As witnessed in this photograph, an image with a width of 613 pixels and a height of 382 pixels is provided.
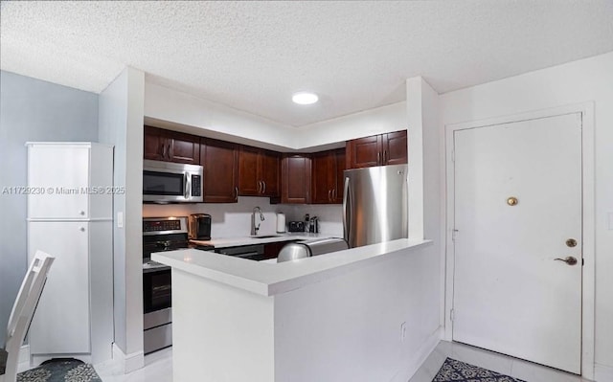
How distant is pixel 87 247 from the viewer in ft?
6.81

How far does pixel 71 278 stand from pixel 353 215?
2256 millimetres

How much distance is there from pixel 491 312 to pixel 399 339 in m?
1.00

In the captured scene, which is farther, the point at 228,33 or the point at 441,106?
the point at 441,106

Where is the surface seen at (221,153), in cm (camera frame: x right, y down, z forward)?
(-91, -40, 315)

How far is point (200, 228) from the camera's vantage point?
3.02 meters

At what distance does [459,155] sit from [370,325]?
5.53 ft

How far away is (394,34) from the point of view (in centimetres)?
167

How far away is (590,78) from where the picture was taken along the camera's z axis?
1.95m

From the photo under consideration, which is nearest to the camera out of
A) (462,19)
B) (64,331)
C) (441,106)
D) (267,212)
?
(462,19)

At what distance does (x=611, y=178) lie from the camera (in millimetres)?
1863

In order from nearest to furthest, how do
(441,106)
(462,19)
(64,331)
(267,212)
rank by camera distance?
(462,19) → (64,331) → (441,106) → (267,212)

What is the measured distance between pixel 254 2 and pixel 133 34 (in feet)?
2.47

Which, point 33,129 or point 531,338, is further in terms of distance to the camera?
point 531,338

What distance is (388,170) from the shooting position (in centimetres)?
261

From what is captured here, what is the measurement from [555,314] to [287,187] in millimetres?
2758

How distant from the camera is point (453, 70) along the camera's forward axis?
2.13 metres

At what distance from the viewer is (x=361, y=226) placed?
2.73 m

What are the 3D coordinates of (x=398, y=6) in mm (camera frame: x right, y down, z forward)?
(447, -893, 1425)

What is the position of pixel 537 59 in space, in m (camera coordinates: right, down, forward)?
(1.55, -0.88, 1.98)

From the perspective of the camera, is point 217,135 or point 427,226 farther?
point 217,135

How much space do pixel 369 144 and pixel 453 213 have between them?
1020mm

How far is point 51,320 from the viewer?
2.04m
